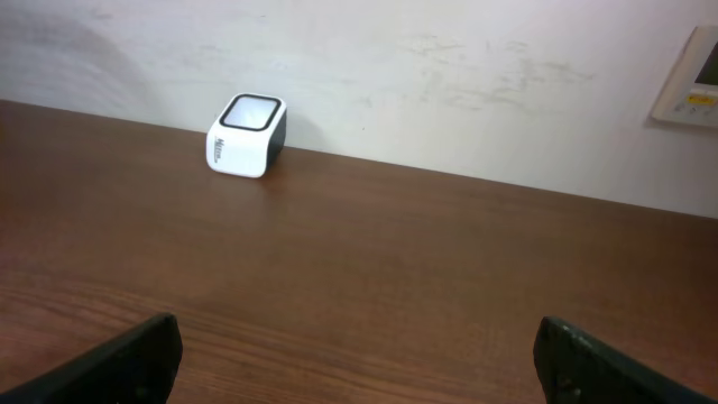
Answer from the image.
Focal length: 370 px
[INFO] nearer to lens (pixel (416,154) / pixel (401,272)): pixel (401,272)
[INFO] pixel (288,37) or pixel (514,264) in front: pixel (514,264)
[INFO] straight-line distance pixel (691,136) to pixel (514,264): 382 mm
[INFO] estimated depth of pixel (319,274): 368 mm
[INFO] camera proximity pixel (691,136) vs pixel (255,359): pixel (255,359)
[INFO] est. distance pixel (255,359) to pixel (319,274): 111 mm
